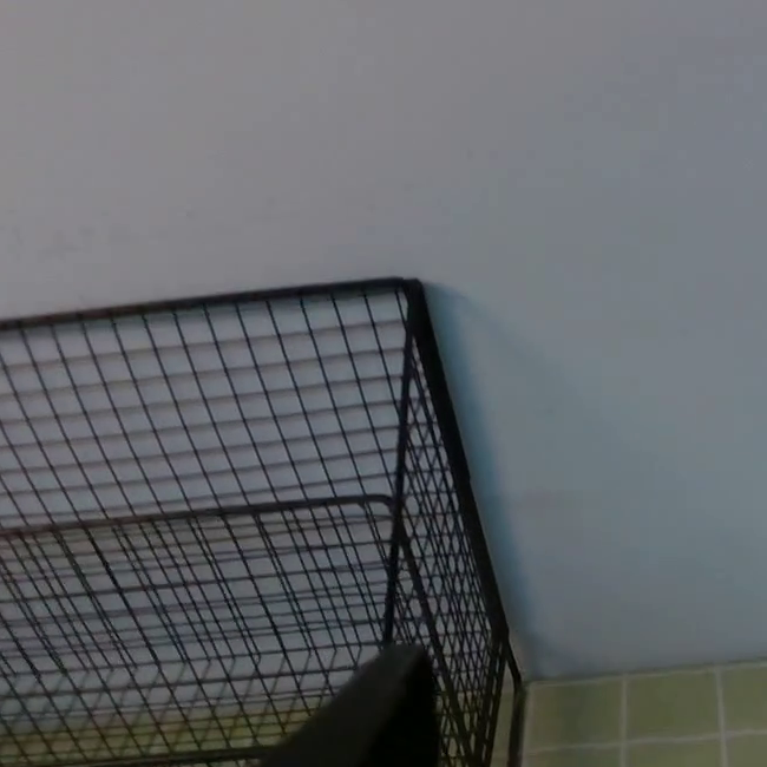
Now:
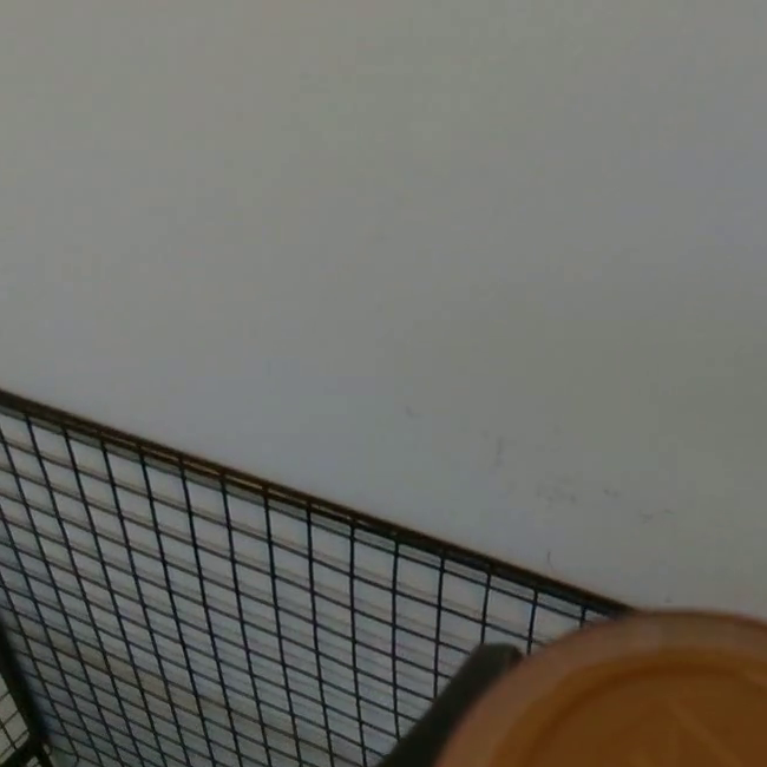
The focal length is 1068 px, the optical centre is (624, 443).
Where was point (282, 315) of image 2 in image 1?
out of view
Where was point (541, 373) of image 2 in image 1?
[21, 159]
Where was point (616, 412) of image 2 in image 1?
[72, 163]
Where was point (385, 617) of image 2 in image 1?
[33, 408]
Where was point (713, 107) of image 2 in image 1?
out of view
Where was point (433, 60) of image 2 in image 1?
out of view
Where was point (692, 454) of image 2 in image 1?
[125, 170]
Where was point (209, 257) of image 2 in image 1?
out of view
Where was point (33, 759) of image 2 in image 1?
out of view
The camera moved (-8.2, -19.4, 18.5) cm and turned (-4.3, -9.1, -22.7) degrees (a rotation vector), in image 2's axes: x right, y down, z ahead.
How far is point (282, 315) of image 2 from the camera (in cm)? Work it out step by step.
Same point in image 1: out of view, so can't triangulate
Depth by eye ≈ 27.0 cm
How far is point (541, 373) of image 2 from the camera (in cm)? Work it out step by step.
Same point in image 1: (21, 159)
Lens distortion: small
Without the rotation = (21, 159) rotated by (4.3, 9.1, 22.7) degrees = (371, -79)
Shift in y = -79 − 373 = -452 px
Pixels from centre = -79 − 443 = -522 px
Depth = (focal length × move down − pixels from centre × move ahead) / shift = (1068 × (-19.4) − (-522) × 18.5) / (-452) = (-20719.2 − (-9657)) / (-452) = -11062.2 / (-452) = 24.5 cm
